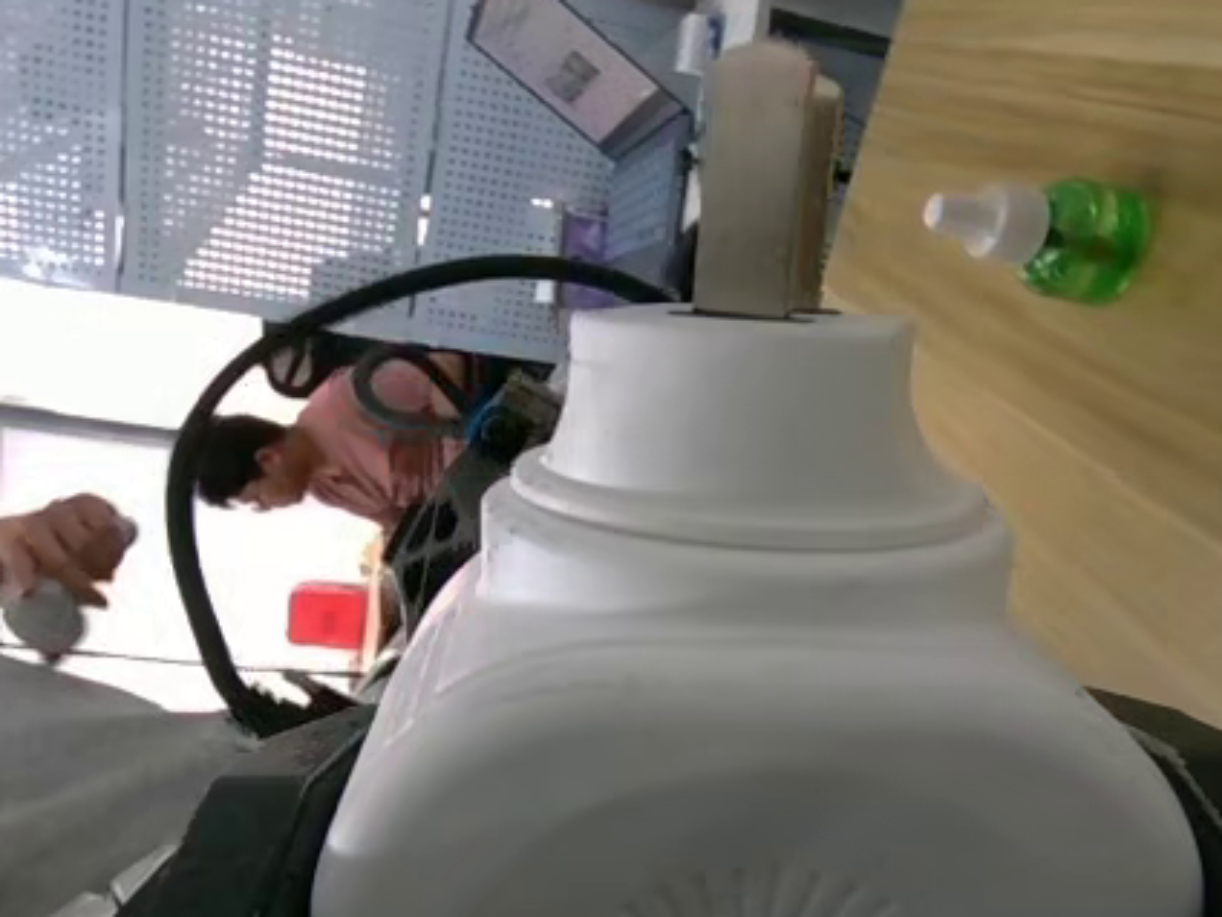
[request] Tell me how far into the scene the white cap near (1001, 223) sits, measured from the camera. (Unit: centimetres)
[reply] 39.9 centimetres
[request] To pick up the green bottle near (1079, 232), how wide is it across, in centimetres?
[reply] 3.5 centimetres
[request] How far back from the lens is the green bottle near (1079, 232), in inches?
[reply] 16.0 inches
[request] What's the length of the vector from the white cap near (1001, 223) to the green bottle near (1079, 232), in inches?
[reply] 1.3 inches
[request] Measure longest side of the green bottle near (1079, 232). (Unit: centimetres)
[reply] 8.3 centimetres
